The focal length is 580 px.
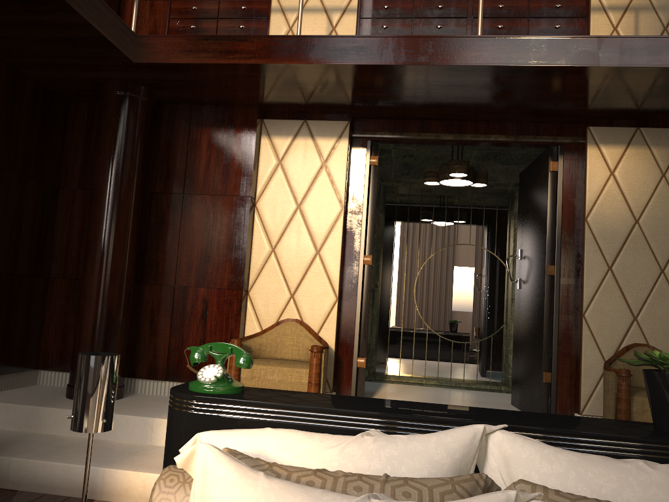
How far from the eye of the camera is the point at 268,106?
382 centimetres

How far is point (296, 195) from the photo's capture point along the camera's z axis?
12.5ft

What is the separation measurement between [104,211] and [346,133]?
62.8 inches

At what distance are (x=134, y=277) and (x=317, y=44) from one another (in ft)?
6.24

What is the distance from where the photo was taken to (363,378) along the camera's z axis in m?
3.81

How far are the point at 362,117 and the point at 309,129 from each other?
38 cm

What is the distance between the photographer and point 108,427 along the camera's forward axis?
1.38 m

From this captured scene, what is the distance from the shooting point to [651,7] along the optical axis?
3.64 m

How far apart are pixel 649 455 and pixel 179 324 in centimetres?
295

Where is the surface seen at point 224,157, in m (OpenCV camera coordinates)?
(-0.73, -0.62, 3.82)

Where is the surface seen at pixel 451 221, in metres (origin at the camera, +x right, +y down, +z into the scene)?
(1.13, -0.29, 5.57)

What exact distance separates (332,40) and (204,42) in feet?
2.37

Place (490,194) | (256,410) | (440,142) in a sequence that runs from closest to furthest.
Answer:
1. (256,410)
2. (440,142)
3. (490,194)

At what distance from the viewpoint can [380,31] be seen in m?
3.92

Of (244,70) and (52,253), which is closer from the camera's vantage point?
(244,70)

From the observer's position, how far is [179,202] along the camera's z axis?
12.5 feet

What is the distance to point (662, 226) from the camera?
3492 millimetres

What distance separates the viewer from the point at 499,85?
3.23m

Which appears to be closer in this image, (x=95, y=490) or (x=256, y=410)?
(x=256, y=410)

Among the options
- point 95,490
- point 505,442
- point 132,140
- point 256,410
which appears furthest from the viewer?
point 132,140

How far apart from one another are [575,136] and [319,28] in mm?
1832

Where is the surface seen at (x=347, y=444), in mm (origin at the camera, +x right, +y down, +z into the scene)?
(28, 398, 1192)

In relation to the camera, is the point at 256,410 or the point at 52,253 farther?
the point at 52,253
